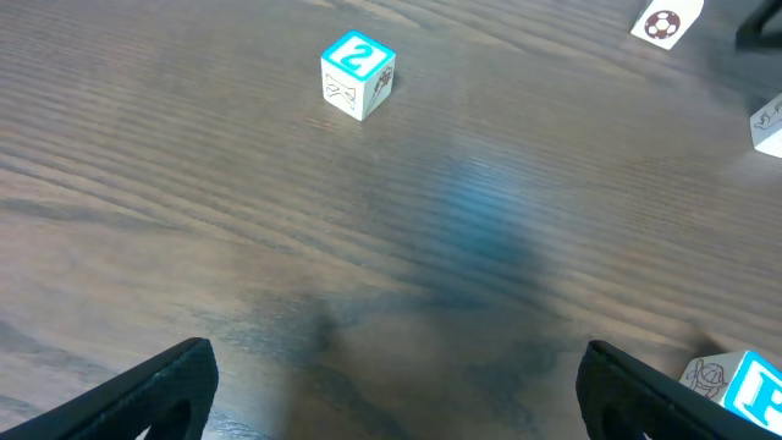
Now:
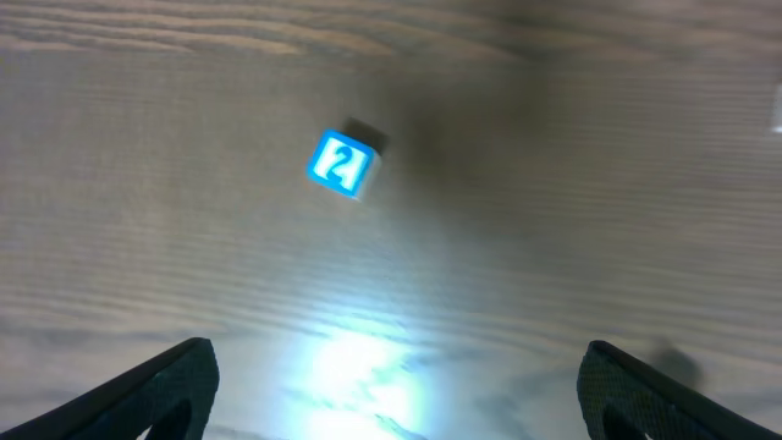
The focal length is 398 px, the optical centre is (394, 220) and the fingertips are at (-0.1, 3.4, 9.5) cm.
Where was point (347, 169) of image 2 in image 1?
[364, 62]
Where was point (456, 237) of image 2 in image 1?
[458, 173]
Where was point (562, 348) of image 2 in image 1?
[575, 311]
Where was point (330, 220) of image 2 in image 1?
[323, 131]
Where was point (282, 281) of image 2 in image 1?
[248, 179]
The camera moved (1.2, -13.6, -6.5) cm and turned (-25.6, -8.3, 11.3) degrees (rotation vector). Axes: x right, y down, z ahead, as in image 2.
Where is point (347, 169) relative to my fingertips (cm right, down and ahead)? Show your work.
Match in image 1: (364, 62)
Lens distortion: small
With the camera's turn undone = (364, 62) rotated by (25.6, 8.3, -11.3) degrees = (359, -199)
Shift in y = -199 - 169 = -368 px
Pixels from centre = -199 - 220 = -419 px
Depth = (focal length * move down - pixels from centre * move ahead) / shift = (398 * (-13.6) - (-419) * (-6.5)) / (-368) = (-5412.8 - 2723.5) / (-368) = -8136.3 / (-368) = 22.1 cm
Right of the camera = (x - centre x) * depth / focal length = (347 - 394) * 22.1 / 398 = -2.6 cm
Down from the camera = (y - centre y) * depth / focal length = (169 - 220) * 22.1 / 398 = -2.8 cm
From the fingertips = (right, down, depth) - fingertips = (-2.6, -2.8, 22.1) - (-0.1, 3.4, 9.5) = (-2.5, -6.2, 12.6) cm
Would closing now pinch that exact spot? no
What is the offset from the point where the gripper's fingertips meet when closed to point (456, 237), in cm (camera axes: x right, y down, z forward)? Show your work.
Match in image 1: (458, 173)
Lens distortion: small
With the camera's turn undone = (458, 173) rotated by (25.6, 8.3, -11.3) degrees = (504, -59)
Shift in y = -59 - 237 = -296 px
Pixels from centre = -59 - 220 = -279 px
Depth = (focal length * move down - pixels from centre * move ahead) / shift = (398 * (-13.6) - (-279) * (-6.5)) / (-296) = (-5412.8 - 1813.5) / (-296) = -7226.3 / (-296) = 24.4 cm
Right of the camera = (x - centre x) * depth / focal length = (456 - 394) * 24.4 / 398 = 3.8 cm
Down from the camera = (y - centre y) * depth / focal length = (237 - 220) * 24.4 / 398 = 1.0 cm
From the fingertips = (right, down, depth) - fingertips = (3.8, 1.0, 24.4) - (-0.1, 3.4, 9.5) = (3.9, -2.4, 14.9) cm
Would closing now pinch that exact spot? no
